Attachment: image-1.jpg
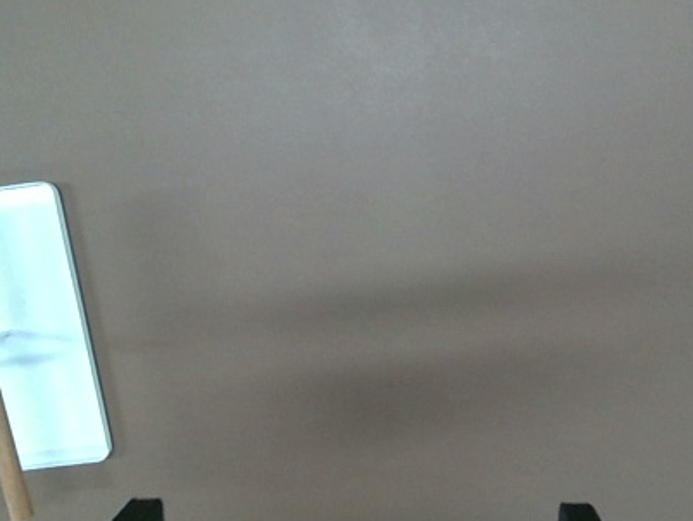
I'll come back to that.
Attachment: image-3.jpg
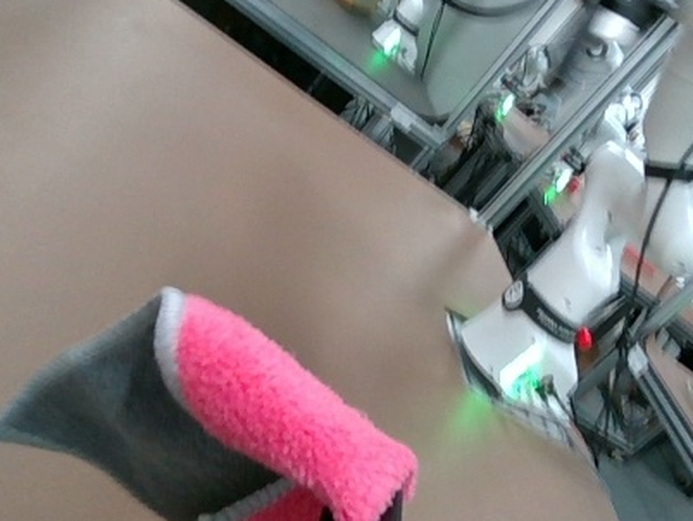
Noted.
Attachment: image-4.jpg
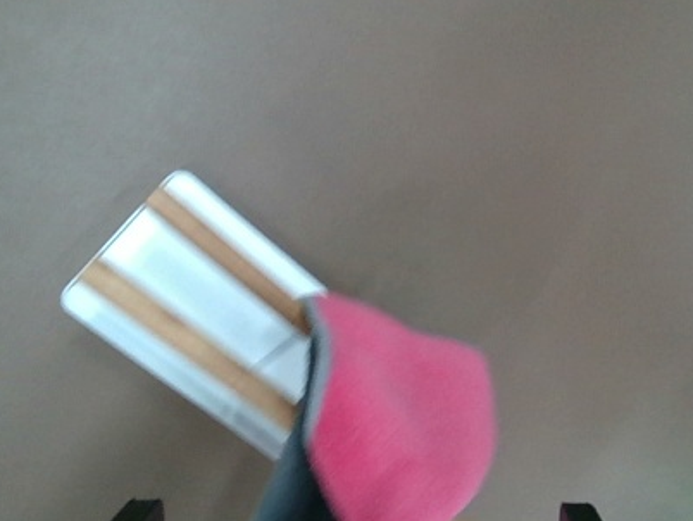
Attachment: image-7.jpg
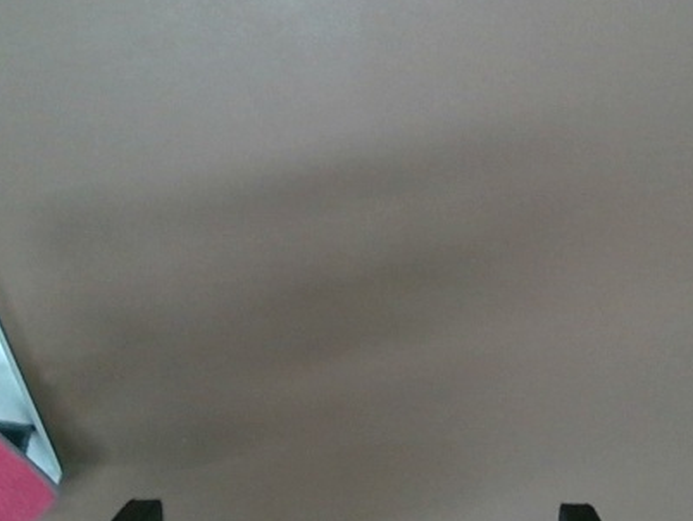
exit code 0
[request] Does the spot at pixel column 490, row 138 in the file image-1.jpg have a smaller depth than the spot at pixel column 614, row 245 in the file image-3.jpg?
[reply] Yes
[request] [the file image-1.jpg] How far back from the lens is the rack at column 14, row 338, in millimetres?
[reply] 586 mm
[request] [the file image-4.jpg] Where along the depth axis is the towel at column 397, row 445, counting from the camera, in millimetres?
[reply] 302 mm
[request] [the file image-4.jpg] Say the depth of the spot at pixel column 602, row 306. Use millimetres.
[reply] 516 mm
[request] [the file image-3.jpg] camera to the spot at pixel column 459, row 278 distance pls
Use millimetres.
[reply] 1280 mm
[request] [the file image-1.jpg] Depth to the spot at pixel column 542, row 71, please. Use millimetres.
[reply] 509 mm
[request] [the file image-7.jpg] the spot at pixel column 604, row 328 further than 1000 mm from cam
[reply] No
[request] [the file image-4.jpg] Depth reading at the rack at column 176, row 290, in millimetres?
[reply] 416 mm
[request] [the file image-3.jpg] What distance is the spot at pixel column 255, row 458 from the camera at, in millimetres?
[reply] 148 mm
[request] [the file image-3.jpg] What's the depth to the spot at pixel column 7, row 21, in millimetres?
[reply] 904 mm
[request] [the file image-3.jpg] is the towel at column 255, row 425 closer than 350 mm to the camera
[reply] Yes
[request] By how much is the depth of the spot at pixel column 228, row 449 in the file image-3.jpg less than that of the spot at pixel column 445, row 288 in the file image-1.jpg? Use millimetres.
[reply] 386 mm
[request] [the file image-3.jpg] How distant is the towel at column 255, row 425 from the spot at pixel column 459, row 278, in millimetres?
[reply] 1160 mm
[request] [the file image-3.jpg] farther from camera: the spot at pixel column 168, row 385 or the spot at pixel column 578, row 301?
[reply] The spot at pixel column 578, row 301
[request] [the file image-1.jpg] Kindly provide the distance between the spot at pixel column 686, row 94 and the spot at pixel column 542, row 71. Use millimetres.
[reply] 116 mm
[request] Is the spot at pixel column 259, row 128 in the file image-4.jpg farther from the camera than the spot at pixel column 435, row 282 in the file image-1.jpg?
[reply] No
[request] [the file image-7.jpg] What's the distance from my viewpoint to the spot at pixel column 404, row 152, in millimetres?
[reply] 494 mm
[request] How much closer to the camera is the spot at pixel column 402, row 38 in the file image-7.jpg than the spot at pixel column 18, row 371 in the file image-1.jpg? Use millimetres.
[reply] 120 mm
